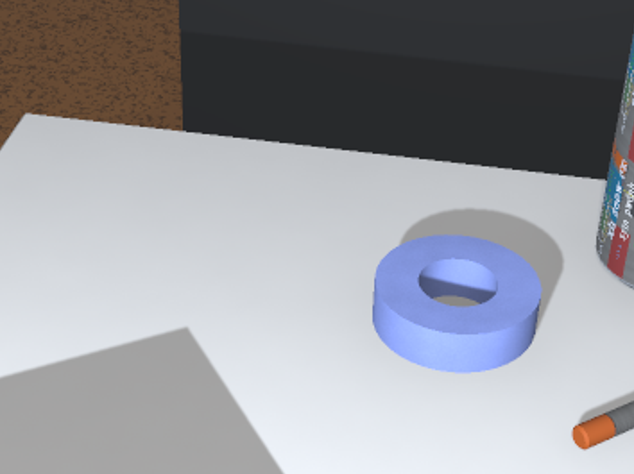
Say the depth of the spot at pixel 144,283. 56.8 centimetres
How far back from the lens is the spot at pixel 74,431? 49.5 centimetres
Camera-to-spot at pixel 543,165 range? 103.6 centimetres
Are the camera and the spot at pixel 301,118 more than 200 centimetres apart? Reply YES or NO. NO
Depth-wise, which is further back, the spot at pixel 267,197 or the spot at pixel 165,15? the spot at pixel 165,15
Camera distance of the spot at pixel 563,383? 52.3 centimetres
